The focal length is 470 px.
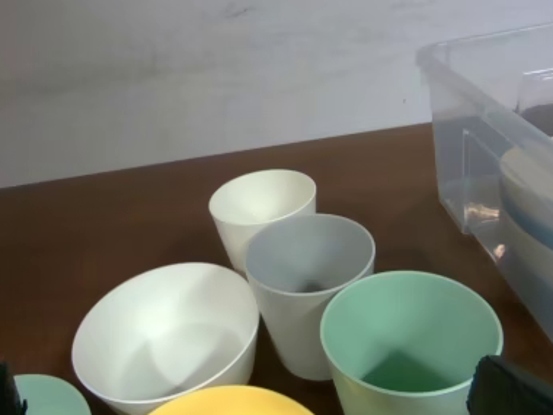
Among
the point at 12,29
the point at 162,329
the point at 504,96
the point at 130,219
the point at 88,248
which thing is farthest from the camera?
the point at 12,29

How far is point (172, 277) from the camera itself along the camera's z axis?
357 mm

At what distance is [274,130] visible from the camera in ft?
2.02

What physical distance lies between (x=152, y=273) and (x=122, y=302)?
0.03m

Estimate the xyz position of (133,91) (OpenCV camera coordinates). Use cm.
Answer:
(-18.2, -14.7, 59.0)

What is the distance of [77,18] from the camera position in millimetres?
548

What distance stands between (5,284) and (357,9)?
0.48 metres

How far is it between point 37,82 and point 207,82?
0.22 meters

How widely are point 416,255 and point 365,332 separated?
0.15 metres

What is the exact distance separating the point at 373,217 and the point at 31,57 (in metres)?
0.46

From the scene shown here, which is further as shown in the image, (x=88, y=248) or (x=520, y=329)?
(x=88, y=248)

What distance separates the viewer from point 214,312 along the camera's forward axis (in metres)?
0.35

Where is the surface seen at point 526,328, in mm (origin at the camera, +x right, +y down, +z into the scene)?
(159, 78, 308)

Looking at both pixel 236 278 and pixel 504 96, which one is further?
pixel 504 96

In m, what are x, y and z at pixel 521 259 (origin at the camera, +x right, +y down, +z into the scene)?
(0.153, 0.033, 0.303)

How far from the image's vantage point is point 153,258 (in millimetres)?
442

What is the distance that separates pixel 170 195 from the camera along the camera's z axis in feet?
1.80

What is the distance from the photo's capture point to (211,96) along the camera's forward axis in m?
0.59

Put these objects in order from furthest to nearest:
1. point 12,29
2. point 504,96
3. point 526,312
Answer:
point 12,29, point 504,96, point 526,312

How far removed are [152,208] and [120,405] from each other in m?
0.29

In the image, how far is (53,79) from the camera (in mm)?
583

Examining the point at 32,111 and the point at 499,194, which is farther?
the point at 32,111

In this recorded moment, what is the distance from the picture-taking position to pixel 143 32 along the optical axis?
0.56m
